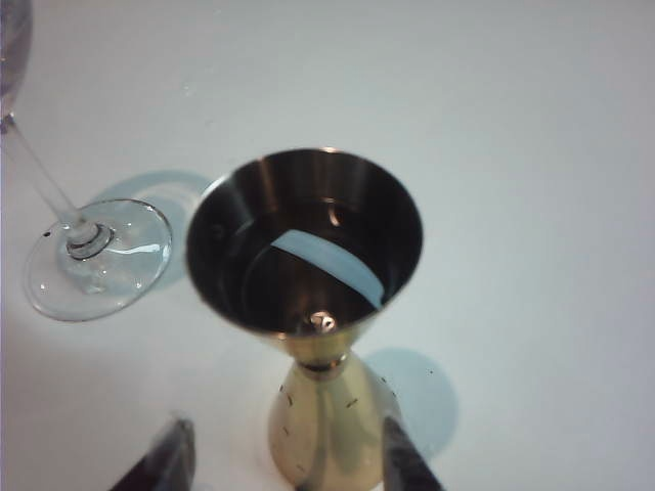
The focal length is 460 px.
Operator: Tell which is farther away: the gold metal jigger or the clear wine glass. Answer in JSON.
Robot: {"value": "clear wine glass"}
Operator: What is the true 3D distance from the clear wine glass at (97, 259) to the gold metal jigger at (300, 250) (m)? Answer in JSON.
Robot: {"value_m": 0.165}
